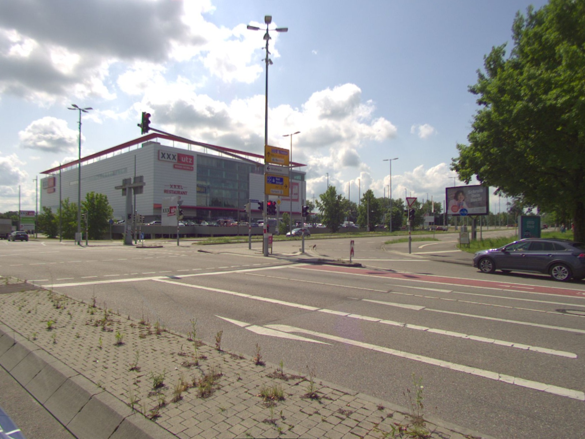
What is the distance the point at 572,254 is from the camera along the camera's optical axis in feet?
43.6

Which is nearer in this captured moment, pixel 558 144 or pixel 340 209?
pixel 558 144

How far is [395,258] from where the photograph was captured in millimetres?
22403

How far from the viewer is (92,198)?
190 ft

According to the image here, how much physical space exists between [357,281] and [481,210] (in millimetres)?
28042

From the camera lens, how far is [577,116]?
18210 mm

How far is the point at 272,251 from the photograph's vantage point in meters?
23.7

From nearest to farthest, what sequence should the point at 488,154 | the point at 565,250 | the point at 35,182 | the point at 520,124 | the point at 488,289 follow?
the point at 488,289
the point at 565,250
the point at 520,124
the point at 488,154
the point at 35,182

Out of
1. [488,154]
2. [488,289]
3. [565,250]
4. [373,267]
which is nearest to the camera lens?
[488,289]

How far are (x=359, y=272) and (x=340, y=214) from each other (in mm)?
63711

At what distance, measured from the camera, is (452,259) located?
2118cm

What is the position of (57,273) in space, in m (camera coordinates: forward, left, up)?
(11.40, 7.58, -1.69)

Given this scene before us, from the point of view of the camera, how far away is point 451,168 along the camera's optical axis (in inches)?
1012

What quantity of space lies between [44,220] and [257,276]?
260 ft

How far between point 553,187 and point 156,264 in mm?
21778

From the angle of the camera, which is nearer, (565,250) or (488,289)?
(488,289)

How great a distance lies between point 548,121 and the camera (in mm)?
19128

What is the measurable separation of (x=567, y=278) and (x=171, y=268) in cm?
1500

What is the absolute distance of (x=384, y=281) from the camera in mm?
11717

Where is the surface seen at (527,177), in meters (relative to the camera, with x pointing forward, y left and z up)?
(22.95, -14.18, 2.45)

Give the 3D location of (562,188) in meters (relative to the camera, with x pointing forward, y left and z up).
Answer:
(21.79, -15.40, 1.70)

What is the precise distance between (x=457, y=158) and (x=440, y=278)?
1355 cm

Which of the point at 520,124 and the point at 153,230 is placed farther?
the point at 153,230
